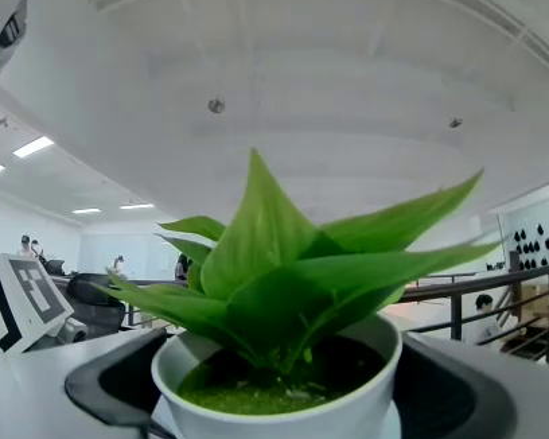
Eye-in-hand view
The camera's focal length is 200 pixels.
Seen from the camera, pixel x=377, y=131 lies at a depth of 3.15 m.
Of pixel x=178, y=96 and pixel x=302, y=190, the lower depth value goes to pixel x=178, y=96.
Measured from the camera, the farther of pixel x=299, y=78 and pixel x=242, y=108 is pixel x=242, y=108.
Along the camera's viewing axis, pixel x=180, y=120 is 2.94 m out.
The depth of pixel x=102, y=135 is 1.60 m.
